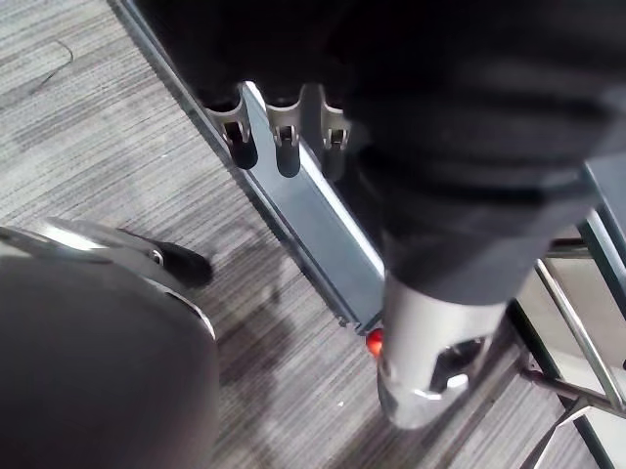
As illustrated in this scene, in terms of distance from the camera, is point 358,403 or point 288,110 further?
point 358,403

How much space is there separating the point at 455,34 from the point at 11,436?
0.160m

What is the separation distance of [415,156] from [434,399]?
8.3cm

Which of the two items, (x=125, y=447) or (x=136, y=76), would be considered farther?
(x=136, y=76)

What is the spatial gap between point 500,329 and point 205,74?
82.9cm

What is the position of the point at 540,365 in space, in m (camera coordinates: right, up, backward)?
(0.547, -0.306, -0.740)

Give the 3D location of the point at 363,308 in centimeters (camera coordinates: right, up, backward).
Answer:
(6.8, -10.6, -48.3)

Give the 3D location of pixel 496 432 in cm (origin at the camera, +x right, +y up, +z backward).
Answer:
(40.7, -44.0, -68.9)

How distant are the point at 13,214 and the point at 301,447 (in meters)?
0.641

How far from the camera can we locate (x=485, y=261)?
6.7cm

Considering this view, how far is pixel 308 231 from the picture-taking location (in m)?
0.468

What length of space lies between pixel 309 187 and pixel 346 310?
20.8 cm

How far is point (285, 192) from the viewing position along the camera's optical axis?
0.466 meters

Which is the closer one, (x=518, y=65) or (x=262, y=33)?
(x=518, y=65)

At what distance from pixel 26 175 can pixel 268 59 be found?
0.623 m

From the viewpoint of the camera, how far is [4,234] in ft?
0.625

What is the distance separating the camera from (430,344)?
8.6 cm

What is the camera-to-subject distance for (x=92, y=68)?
1.727 feet

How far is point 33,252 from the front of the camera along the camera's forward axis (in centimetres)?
17.3

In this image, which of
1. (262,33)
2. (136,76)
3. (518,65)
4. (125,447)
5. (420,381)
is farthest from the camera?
(136,76)

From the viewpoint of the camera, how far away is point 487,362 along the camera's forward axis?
0.703 m

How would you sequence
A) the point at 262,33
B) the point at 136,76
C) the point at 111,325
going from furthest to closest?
the point at 136,76, the point at 111,325, the point at 262,33

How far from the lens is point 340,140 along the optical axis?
0.150 m
